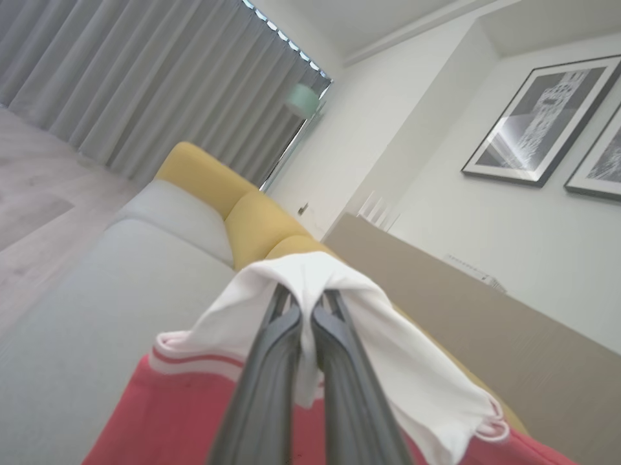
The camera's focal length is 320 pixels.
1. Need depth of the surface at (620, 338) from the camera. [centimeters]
I'd say 79.6 centimeters.
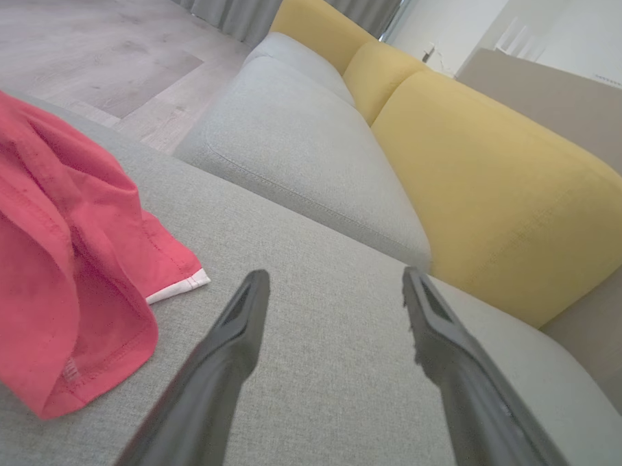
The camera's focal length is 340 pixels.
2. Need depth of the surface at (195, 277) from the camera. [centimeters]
I'd say 26.4 centimeters.
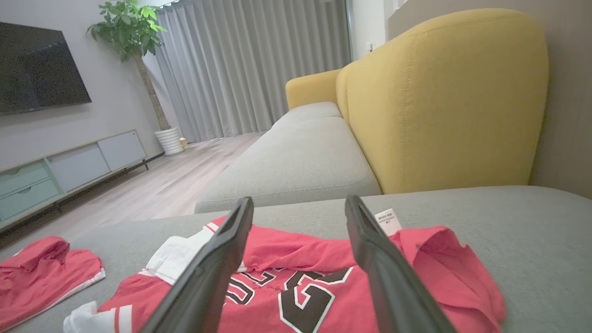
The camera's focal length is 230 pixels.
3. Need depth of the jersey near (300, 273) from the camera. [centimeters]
I'd say 26.8 centimeters.
